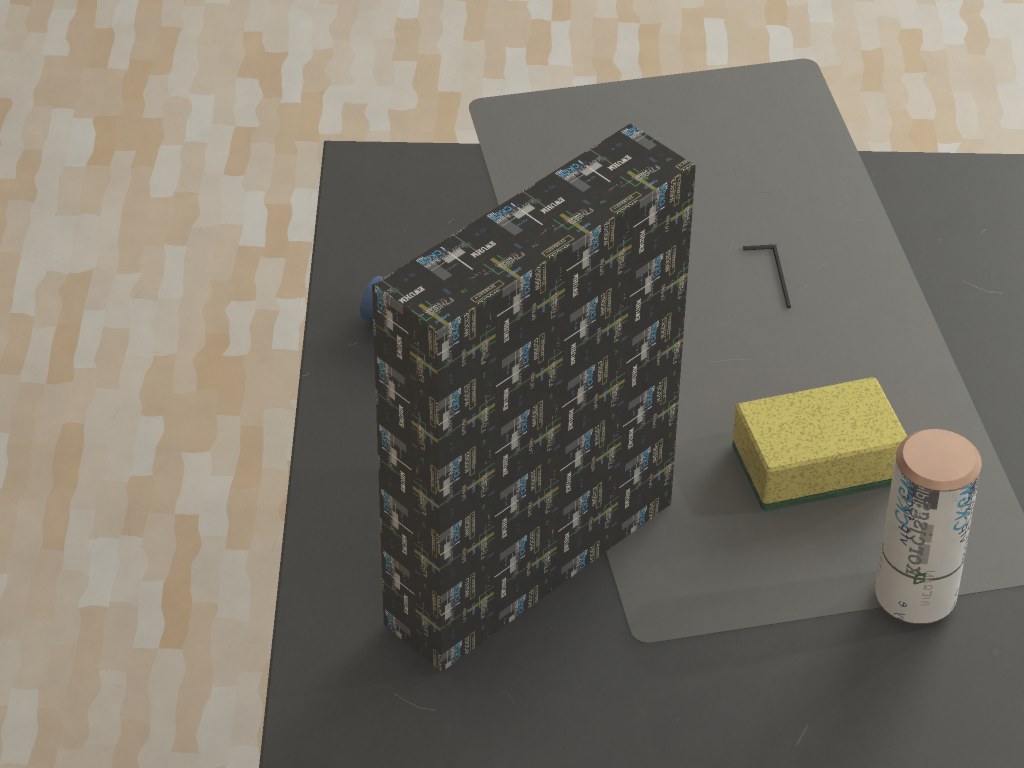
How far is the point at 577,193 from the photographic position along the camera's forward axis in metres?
1.652

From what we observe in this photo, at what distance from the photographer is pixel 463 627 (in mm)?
1765

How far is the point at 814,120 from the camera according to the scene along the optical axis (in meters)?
2.174

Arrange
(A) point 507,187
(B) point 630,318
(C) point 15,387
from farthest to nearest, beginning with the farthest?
(C) point 15,387 > (A) point 507,187 > (B) point 630,318

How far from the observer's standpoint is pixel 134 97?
3.310 m

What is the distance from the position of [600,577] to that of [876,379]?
24.4 cm

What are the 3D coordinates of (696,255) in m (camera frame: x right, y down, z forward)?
(0.136, -0.095, 2.061)

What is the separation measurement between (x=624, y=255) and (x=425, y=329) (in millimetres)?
156

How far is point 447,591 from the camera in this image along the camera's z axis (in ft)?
5.665

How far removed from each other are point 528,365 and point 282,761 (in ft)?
0.971

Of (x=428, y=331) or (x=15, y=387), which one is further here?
(x=15, y=387)

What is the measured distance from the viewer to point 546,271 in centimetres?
161.4

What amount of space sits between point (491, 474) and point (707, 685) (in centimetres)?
20.9

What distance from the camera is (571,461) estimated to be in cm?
175.3

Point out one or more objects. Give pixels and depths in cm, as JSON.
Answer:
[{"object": "sponge", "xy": [817, 443], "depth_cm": 186.7}, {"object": "hex key", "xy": [778, 267], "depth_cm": 204.8}]

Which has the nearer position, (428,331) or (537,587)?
(428,331)

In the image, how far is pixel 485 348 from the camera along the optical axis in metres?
1.611

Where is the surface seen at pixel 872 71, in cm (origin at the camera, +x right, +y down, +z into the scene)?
(43.4, -37.6, 335.9)
